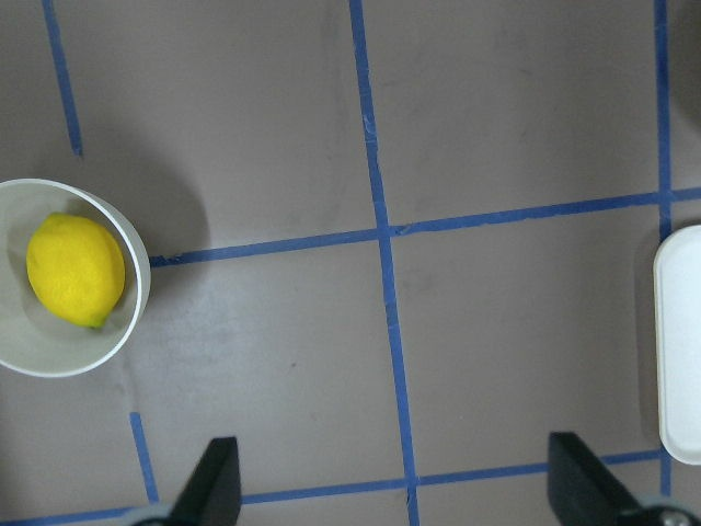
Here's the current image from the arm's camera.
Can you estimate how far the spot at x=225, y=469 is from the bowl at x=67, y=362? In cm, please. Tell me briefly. Estimated: 33.2 cm.
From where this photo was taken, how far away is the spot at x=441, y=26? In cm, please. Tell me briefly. Roughly 39.9 cm.
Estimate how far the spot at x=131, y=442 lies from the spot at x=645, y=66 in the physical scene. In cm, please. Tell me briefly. Estimated: 54.8 cm.
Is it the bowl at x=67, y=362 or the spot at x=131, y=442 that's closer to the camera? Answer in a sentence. It's the bowl at x=67, y=362.
